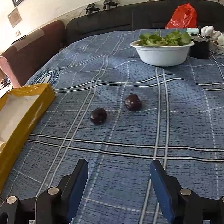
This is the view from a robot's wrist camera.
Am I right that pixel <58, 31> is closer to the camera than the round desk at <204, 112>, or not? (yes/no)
no
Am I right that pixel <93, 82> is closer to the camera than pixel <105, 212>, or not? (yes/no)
no
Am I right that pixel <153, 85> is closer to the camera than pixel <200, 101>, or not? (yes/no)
no
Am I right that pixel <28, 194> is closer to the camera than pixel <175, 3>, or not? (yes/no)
yes
